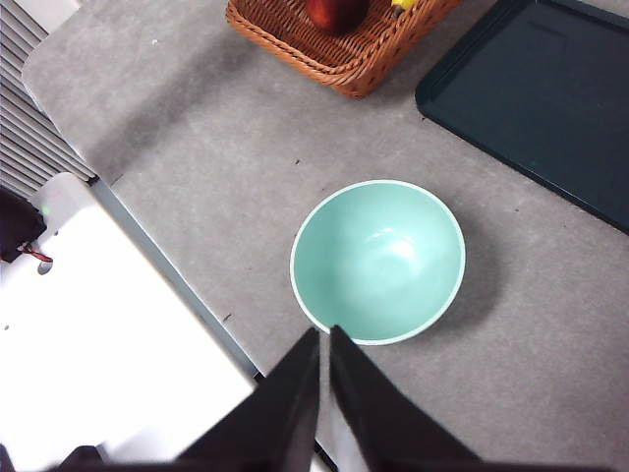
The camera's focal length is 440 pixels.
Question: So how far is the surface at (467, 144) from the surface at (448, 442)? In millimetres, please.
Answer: ~340 millimeters

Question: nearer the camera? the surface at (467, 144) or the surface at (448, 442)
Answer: The surface at (448, 442)

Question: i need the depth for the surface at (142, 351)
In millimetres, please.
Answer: ~388 millimeters

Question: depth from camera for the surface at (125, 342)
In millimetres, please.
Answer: ~397 millimeters

